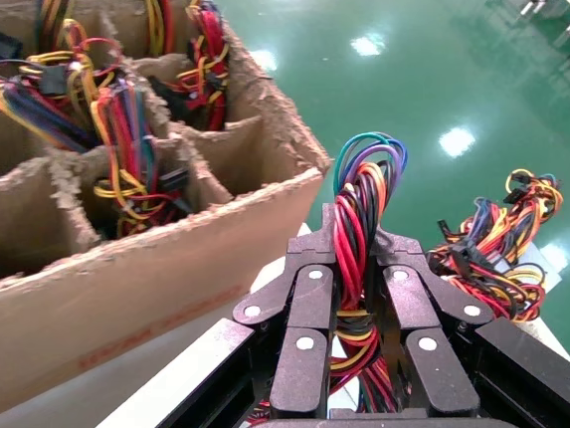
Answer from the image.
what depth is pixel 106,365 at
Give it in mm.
489 millimetres.
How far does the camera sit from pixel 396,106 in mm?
2139 millimetres.
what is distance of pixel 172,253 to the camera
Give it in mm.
329 millimetres.
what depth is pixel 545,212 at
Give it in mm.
421 millimetres.
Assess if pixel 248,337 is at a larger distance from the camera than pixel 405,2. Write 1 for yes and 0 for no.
0
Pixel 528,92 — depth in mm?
2718 millimetres.
